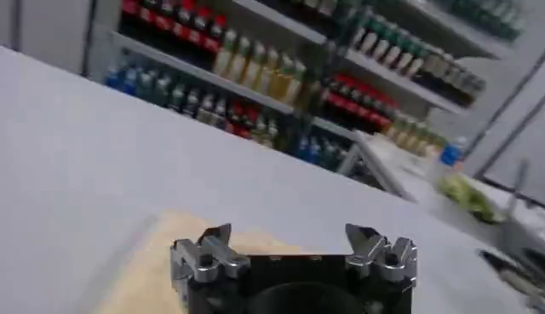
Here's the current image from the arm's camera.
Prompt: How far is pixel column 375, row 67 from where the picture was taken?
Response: Roughly 55.2 in.

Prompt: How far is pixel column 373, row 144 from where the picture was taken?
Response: Roughly 49.0 in.

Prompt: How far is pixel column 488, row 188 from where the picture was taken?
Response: Roughly 62.0 in.

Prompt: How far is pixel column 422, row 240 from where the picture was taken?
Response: Roughly 25.1 in.

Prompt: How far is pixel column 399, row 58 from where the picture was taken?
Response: Roughly 56.2 in.

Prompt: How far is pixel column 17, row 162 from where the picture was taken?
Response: Roughly 12.9 in.

